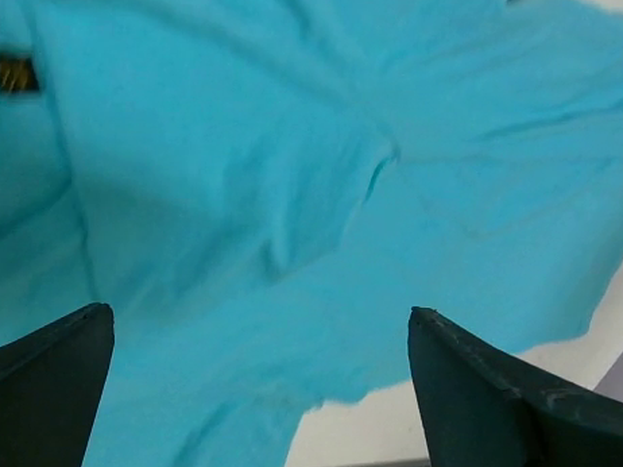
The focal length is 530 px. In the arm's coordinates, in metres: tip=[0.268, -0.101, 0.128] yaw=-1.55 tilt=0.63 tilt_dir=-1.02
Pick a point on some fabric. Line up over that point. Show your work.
Fabric: pixel (294, 136)
Going straight down, the gripper lands at: (126, 173)
Offset right in the picture ≈ 0.084 m
Offset up in the picture ≈ 0.001 m
Picture right, in the arm's axes = (cos(yaw), sin(yaw)) = (cos(-1.55), sin(-1.55)) = (0.021, -1.000)
Picture up, in the arm's axes = (-sin(yaw), cos(yaw)) = (1.000, 0.021)
Move = offset right * picture right + offset up * picture up = 0.084 * (0.021, -1.000) + 0.001 * (1.000, 0.021) = (0.003, -0.084) m
Target = tip + move = (0.268, -0.101) + (0.003, -0.084) = (0.271, -0.185) m
Distance to move = sqrt(0.003^2 + (-0.084)^2) = 0.084 m
Lined up to begin with (within 0.02 m)? 0.084 >= 0.02, so no
